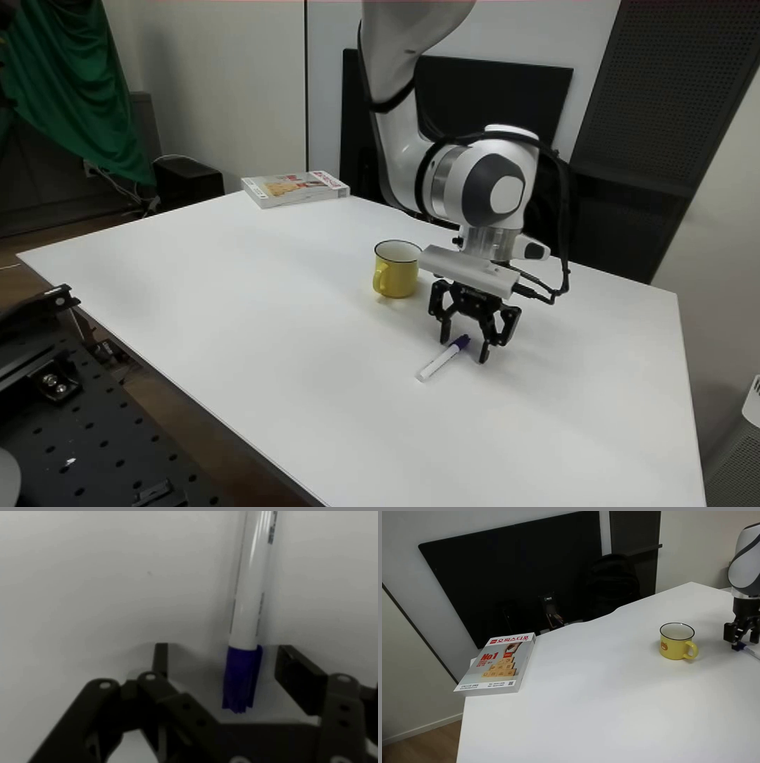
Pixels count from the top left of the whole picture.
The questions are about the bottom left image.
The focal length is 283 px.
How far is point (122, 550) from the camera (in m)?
0.162
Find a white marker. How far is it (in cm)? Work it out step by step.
Location: (248, 601)
Opposite edges: (235, 596), (262, 600)
Size in the image = sqrt((262 - 235)^2 + (600 - 596)^2) = 27 px
Physical size ≈ 1.5 cm
Distance = focal length * physical size / size in the image = 283 * 1.5 / 27 = 15.7 cm
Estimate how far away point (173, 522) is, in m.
0.157
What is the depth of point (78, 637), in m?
0.173
